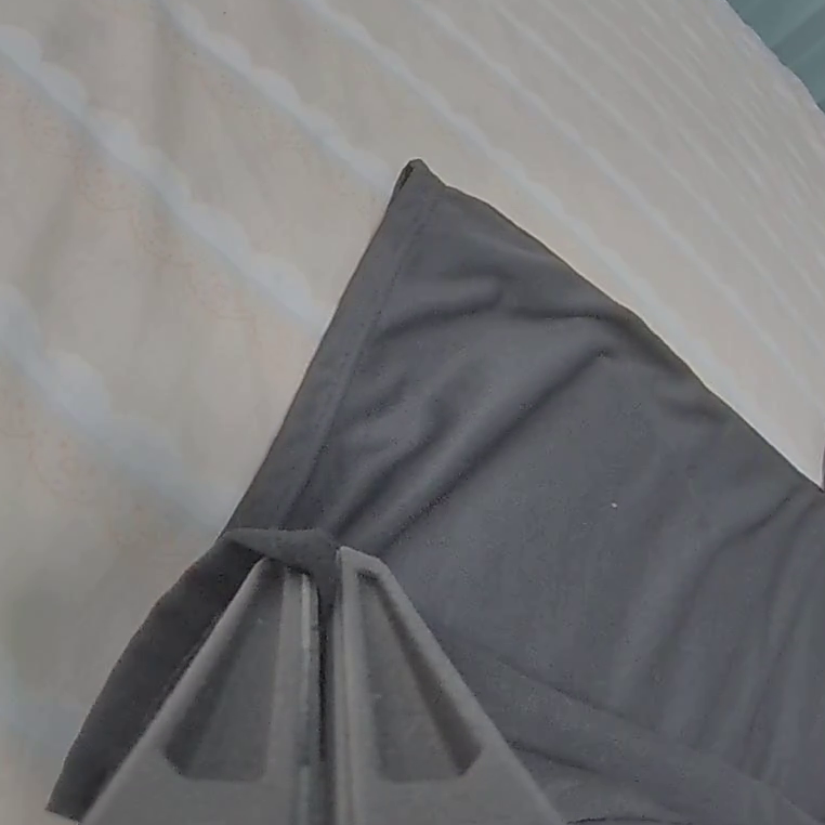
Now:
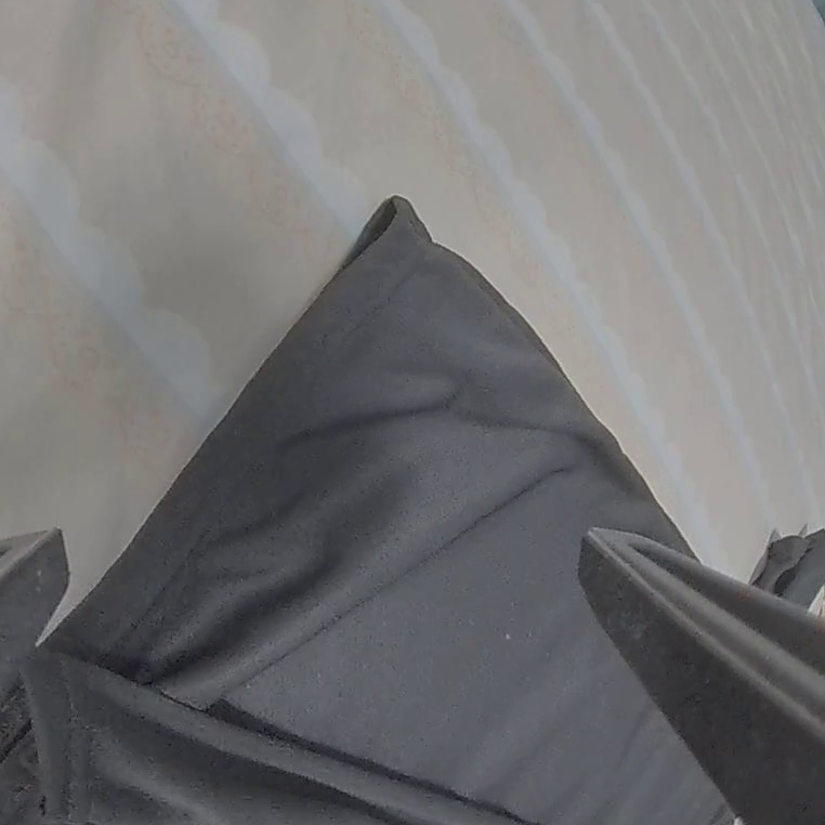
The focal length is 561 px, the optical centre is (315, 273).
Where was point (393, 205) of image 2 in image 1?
[411, 165]
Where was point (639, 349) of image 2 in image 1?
[638, 263]
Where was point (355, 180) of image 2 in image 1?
[378, 159]
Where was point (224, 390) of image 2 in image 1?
[325, 306]
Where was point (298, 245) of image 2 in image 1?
[350, 203]
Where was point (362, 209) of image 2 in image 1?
[389, 176]
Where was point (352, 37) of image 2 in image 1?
[346, 67]
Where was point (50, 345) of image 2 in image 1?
[191, 284]
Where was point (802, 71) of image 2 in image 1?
[718, 43]
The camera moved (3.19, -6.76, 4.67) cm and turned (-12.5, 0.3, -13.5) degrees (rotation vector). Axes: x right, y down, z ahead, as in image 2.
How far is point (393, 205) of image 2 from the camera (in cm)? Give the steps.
Match in image 1: (411, 165)
Lens distortion: small
Corrected for the turn = (411, 165) rotated by (12.5, -0.3, 13.5) degrees = (453, 59)
Shift in y = 59 − 205 = -146 px
Pixels from centre = 59 − 273 = -214 px
Depth = (focal length × move down − pixels from centre × move ahead) / shift = (561 × (-6.76) − (-214) × 4.67) / (-146) = (-3792.36 − (-999.38)) / (-146) = -2792.98 / (-146) = 19.1 cm
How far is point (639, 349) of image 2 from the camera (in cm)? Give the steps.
Match in image 1: (638, 263)
Lens distortion: too large to triangulate
Depth ≈ 26.8 cm
